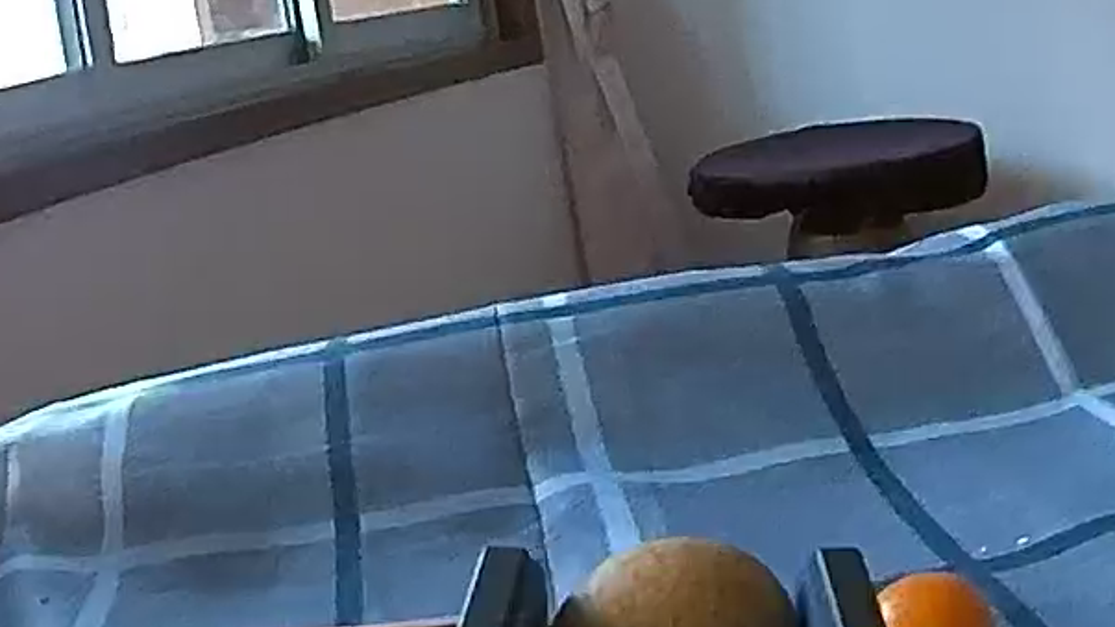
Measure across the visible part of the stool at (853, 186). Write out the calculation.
Physical span ≈ 59.0 cm
Edges: (692, 201), (986, 174)
Span in pixels = √((986 − 692)² + (201 − 174)²) = 295 px
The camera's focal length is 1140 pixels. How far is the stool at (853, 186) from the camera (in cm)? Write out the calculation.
Distance = focal length × physical span / span in pixels = 1140 × 59.0 / 295 = 228.0 cm
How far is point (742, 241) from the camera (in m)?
2.656
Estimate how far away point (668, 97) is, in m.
2.813
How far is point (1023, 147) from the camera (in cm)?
255.2
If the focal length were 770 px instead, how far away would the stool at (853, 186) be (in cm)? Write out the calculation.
Distance = focal length × physical span / span in pixels = 770 × 59.0 / 295 = 154.0 cm
